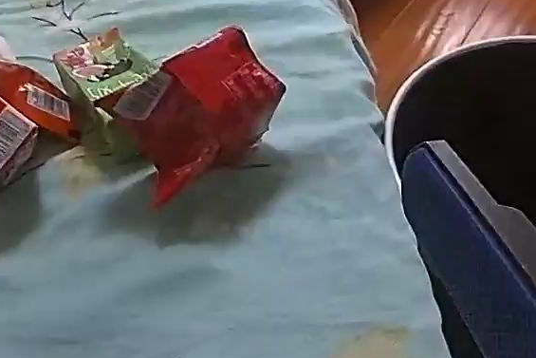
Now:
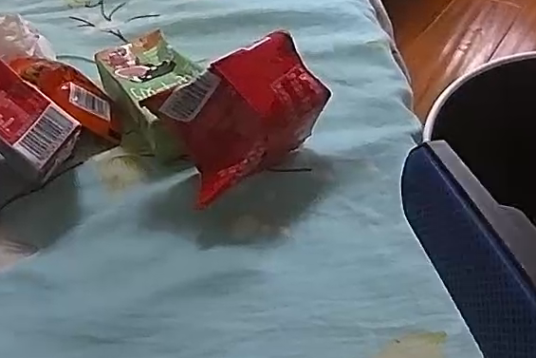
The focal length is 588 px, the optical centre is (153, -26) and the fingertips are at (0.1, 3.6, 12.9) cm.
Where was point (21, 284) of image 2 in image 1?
out of view
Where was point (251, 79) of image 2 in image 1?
[204, 76]
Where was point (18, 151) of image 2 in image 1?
out of view
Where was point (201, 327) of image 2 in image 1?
[163, 327]
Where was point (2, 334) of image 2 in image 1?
out of view
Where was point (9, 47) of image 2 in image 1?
out of view
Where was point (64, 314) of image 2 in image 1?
[27, 317]
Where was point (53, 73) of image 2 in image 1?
[10, 75]
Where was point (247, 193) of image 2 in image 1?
[204, 191]
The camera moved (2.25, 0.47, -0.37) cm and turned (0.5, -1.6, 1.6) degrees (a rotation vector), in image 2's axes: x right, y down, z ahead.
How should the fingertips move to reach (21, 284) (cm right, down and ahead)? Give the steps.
Same point in image 1: out of view, so can't triangulate
Depth by eye ≈ 23.9 cm
Right of the camera ≈ -6.1 cm
Down from the camera ≈ 14.3 cm
Offset = (right, down, depth) − fingertips = (-6.1, 14.3, 23.9) − (0.1, 3.6, 12.9) = (-6.2, 10.7, 11.0) cm
Between the fingers? no
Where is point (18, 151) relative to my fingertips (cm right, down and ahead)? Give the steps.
Same point in image 1: out of view, so can't triangulate
Depth by eye ≈ 26.7 cm
Right of the camera ≈ -6.5 cm
Down from the camera ≈ 8.5 cm
Offset = (right, down, depth) − fingertips = (-6.5, 8.5, 26.7) − (0.1, 3.6, 12.9) = (-6.6, 4.9, 13.8) cm
Between the fingers? no
